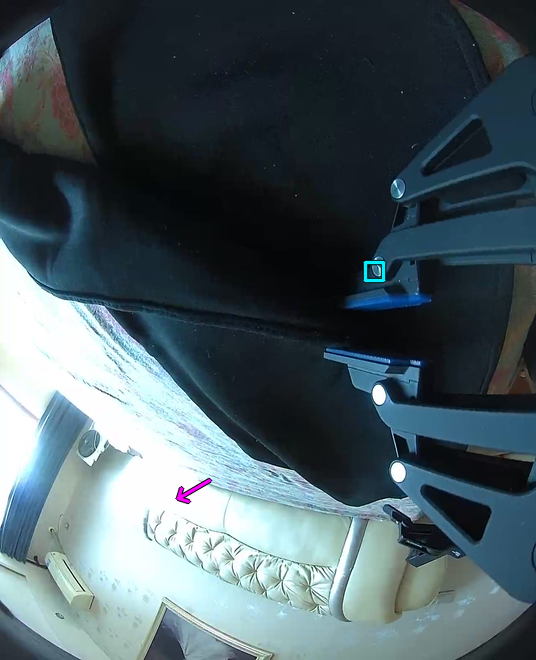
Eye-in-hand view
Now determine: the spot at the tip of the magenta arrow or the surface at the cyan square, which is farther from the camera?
The spot at the tip of the magenta arrow

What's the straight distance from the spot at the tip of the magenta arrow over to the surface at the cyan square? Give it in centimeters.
157.4 cm

